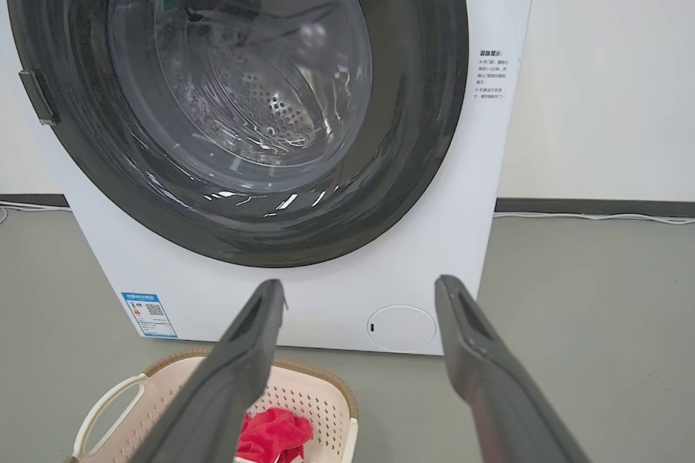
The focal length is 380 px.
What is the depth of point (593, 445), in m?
0.493
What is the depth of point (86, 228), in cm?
54.8
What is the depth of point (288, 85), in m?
0.445
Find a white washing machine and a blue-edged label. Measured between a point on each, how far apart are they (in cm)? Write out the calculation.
White washing machine: pixel (270, 88), depth ≈ 44.8 cm
Blue-edged label: pixel (144, 303), depth ≈ 62.7 cm
Gap across the image ≈ 39.0 cm
Depth gap = 62.7 - 44.8 = 17.9 cm
Distance = sqrt(gap across the image^2 + depth gap^2) = sqrt(39.0^2 + 17.9^2) = 42.9 cm
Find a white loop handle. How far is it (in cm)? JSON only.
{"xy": [137, 380], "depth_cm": 45.5}
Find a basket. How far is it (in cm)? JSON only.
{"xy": [307, 391], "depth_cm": 48.2}
